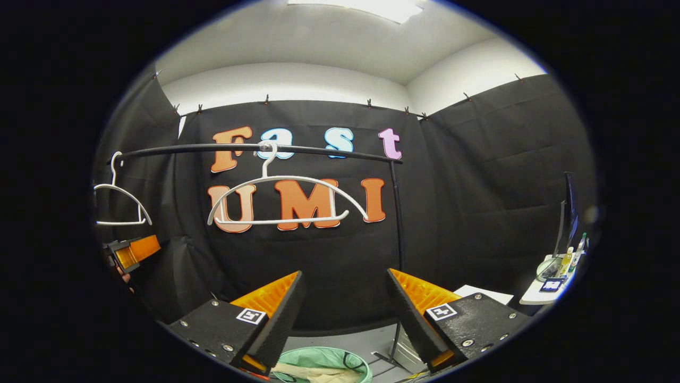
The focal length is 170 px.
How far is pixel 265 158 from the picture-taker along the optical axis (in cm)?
98.2

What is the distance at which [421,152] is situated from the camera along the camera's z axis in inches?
51.48

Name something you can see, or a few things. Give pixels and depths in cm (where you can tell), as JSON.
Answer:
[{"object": "green laundry hamper", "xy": [348, 359]}, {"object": "small white table", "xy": [535, 293]}, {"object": "black rail", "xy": [319, 150], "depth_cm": 44.0}]

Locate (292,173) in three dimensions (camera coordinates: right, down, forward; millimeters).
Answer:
(-302, -158, 1018)

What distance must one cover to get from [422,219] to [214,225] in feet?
4.800

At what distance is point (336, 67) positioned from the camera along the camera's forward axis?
5.672 ft

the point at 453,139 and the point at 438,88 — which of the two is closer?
the point at 453,139

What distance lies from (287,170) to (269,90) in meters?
1.217

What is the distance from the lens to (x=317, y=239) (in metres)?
0.956

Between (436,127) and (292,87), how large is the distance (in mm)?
1586

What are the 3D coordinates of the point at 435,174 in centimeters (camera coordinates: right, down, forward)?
(81.5, -20.9, 129.9)

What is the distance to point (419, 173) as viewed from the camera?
127.4cm

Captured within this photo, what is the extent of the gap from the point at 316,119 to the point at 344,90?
115.9 cm

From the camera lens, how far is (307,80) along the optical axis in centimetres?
157.5

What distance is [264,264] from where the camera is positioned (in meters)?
0.860

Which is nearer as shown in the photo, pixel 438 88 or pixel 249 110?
pixel 249 110

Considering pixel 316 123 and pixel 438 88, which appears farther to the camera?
pixel 438 88

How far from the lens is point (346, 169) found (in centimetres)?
112.8
